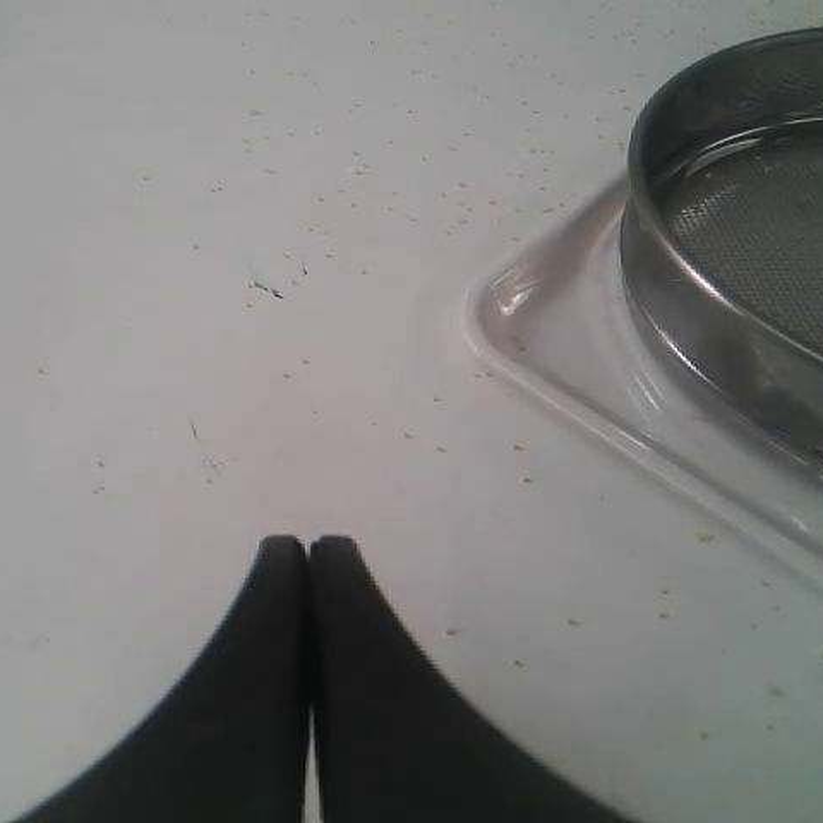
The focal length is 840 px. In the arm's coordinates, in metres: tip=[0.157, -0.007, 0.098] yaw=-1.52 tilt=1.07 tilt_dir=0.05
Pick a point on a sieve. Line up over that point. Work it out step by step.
Sieve: at (732, 227)
Where the gripper would land: (293, 802)
Error right in the picture ≈ 0.164 m
Error up in the picture ≈ 0.197 m
Picture right, in the arm's axes = (cos(yaw), sin(yaw)) = (cos(-1.52), sin(-1.52)) = (0.051, -0.999)
Picture up, in the arm's axes = (-sin(yaw), cos(yaw)) = (0.999, 0.051)
Move = error right × picture right + error up × picture up = 0.164 × (0.051, -0.999) + 0.197 × (0.999, 0.051) = (0.205, -0.154) m
Goal = tip + move = (0.157, -0.007) + (0.205, -0.154) = (0.362, -0.161) m
Length of the move = √(0.205² + (-0.154)²) = 0.256 m
Already lined up (within 0.02 m)? 0.256 ≥ 0.02, so no
